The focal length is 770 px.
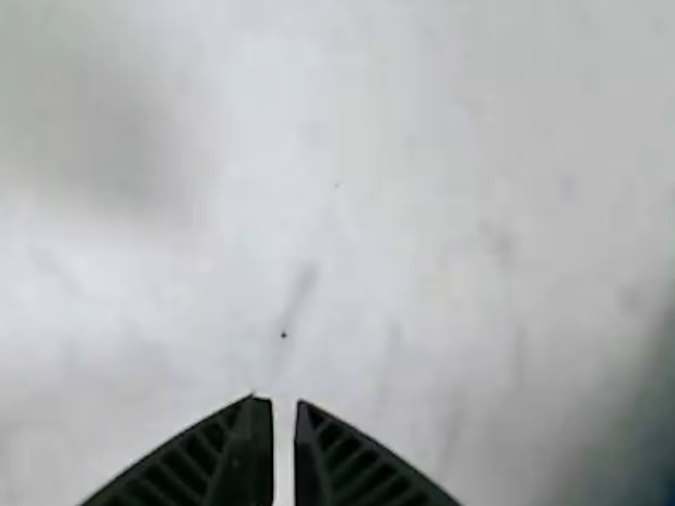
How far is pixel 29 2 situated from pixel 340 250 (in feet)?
0.24

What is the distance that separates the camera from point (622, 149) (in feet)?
0.51

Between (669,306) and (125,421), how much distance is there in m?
0.12

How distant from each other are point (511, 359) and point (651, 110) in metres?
0.06

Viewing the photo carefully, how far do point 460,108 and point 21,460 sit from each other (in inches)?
4.95

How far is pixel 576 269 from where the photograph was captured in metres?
0.16

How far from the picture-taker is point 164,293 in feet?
0.53

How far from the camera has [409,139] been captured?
152 mm

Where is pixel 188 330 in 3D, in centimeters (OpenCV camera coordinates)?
(-3.2, 1.7, 16.5)

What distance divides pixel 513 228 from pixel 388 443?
0.06 metres

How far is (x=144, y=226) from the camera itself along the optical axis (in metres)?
0.16

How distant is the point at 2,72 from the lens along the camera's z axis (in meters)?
0.14

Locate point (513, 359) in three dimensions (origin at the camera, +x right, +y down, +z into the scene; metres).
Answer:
(0.039, 0.024, 0.171)

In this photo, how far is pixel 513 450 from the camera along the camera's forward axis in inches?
7.08

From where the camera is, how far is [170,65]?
145mm

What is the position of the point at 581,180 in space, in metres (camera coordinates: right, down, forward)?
(0.048, -0.014, 0.157)

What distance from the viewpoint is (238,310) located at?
0.536ft

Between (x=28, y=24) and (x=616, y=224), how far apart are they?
0.12 metres
